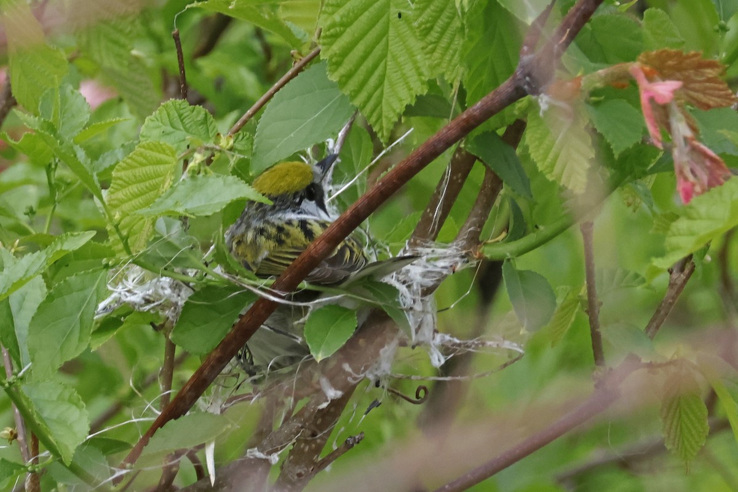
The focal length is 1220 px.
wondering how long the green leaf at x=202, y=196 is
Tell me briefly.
End to end, the green leaf at x=202, y=196 spans about 0.041m.
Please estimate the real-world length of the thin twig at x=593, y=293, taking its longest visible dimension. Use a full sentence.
The longest side of the thin twig at x=593, y=293 is approximately 0.058m.
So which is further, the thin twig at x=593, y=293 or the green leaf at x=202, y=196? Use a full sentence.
For the thin twig at x=593, y=293 versus the green leaf at x=202, y=196, the deeper object is the thin twig.
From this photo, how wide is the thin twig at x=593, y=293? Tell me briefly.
Width-wise, the thin twig at x=593, y=293 comes in at 0.003m.
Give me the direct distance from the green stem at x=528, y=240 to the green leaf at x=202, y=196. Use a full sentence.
The distance separating the green stem at x=528, y=240 and the green leaf at x=202, y=196 is roughly 0.128m.
